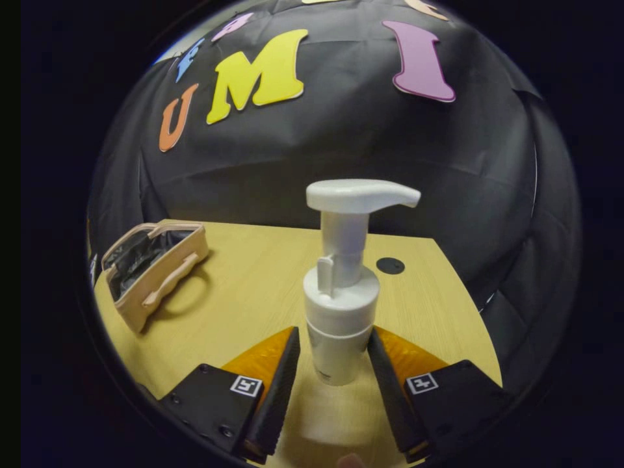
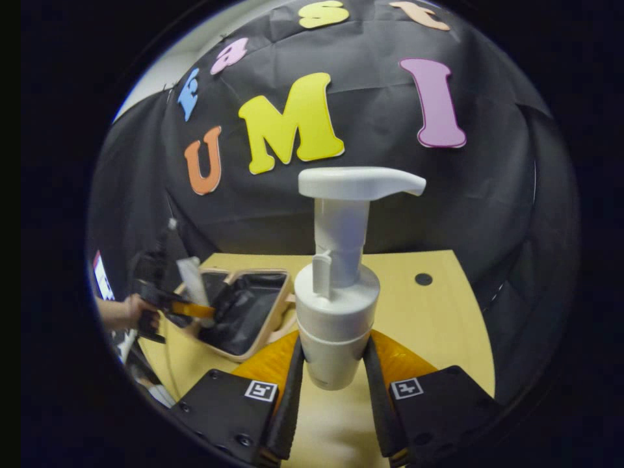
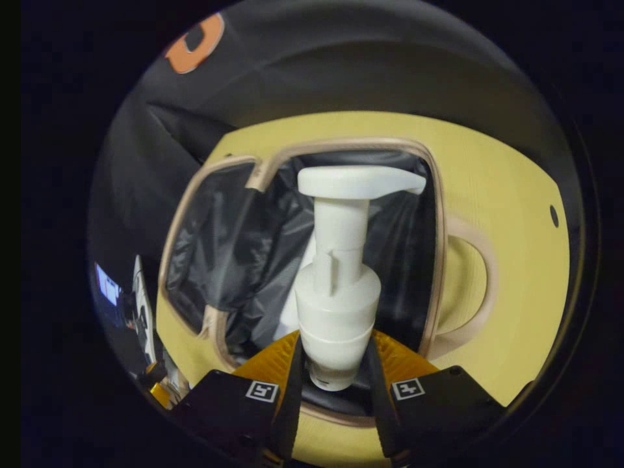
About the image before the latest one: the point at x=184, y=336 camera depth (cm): 50.6
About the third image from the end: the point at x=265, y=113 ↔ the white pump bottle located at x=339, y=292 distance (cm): 58.4
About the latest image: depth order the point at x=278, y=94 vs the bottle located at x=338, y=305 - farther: point at x=278, y=94
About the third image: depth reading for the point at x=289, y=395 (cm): 6.3
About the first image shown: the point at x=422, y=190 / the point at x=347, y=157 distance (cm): 21.7
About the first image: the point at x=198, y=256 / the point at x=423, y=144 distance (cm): 60.5
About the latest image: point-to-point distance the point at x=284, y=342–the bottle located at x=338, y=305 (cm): 6.0
